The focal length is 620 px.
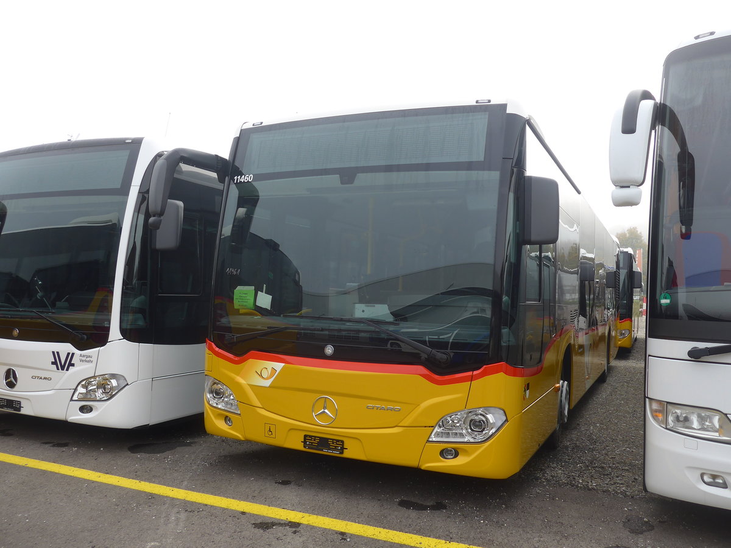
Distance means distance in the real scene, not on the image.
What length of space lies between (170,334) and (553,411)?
3697mm

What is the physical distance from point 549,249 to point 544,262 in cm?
25

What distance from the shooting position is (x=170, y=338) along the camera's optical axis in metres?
5.97

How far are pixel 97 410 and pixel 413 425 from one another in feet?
10.1

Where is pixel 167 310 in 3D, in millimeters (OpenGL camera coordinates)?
(-1899, -348, -5934)

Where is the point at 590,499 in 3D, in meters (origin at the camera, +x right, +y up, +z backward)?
(1.70, -1.70, -4.66)

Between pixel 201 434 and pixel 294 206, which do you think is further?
pixel 201 434

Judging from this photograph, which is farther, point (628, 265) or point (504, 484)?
point (628, 265)

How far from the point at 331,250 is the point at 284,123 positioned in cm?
125

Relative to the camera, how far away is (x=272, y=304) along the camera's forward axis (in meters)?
4.72

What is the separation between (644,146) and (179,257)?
429cm

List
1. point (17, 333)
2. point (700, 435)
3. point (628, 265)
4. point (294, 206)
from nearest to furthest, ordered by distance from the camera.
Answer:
point (700, 435), point (294, 206), point (17, 333), point (628, 265)

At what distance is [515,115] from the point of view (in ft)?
14.2

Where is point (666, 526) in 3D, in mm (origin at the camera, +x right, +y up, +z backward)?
(2007, -1690, -4125)

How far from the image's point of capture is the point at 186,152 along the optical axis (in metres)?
5.09

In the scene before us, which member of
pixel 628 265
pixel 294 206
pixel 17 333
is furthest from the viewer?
pixel 628 265

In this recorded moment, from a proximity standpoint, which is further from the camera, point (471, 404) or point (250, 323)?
point (250, 323)

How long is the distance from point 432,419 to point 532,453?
1164 mm

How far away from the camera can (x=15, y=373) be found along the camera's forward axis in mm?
5871

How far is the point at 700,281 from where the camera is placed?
11.9ft

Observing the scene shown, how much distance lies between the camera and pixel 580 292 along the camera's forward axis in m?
7.41

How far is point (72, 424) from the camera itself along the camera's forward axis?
6.78 metres

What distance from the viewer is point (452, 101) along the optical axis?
14.8ft
